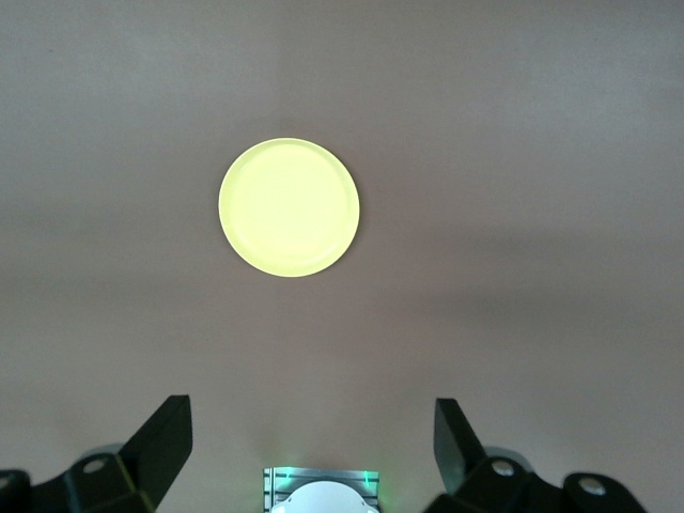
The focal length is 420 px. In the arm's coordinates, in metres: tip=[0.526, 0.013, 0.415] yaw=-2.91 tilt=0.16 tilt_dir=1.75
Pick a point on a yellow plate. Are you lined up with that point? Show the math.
Yellow plate: at (289, 197)
Spot straight below the gripper: (335, 220)
Offset right in the image ≈ -0.061 m
Offset up in the image ≈ 0.032 m
Image right, in the arm's axes = (cos(yaw), sin(yaw)) = (cos(-2.91), sin(-2.91)) = (-0.973, -0.230)
Image up, in the arm's axes = (-sin(yaw), cos(yaw)) = (0.230, -0.973)
Move = offset right * image right + offset up * image up = -0.061 * (-0.973, -0.230) + 0.032 * (0.230, -0.973) = (0.067, -0.017) m
Goal = tip + move = (0.526, 0.013) + (0.067, -0.017) = (0.593, -0.004) m
Length of the move = sqrt(0.067^2 + (-0.017)^2) = 0.069 m
Lined up (within 0.02 m)? 0.069 >= 0.02, so no
